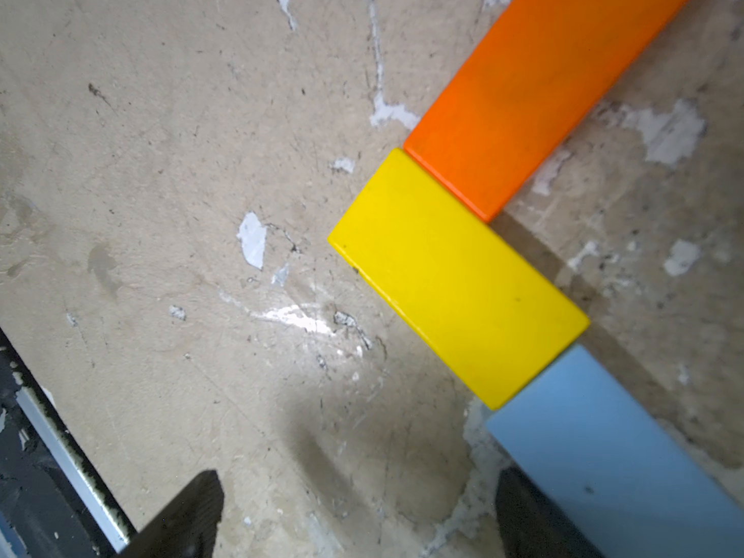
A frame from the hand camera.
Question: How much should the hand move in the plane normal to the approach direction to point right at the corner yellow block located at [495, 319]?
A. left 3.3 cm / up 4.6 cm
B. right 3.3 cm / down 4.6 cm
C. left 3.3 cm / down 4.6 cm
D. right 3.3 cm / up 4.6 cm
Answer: D.

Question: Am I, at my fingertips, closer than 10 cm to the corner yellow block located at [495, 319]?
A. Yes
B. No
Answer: A.

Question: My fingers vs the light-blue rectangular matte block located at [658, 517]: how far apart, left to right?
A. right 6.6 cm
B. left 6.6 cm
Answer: A.

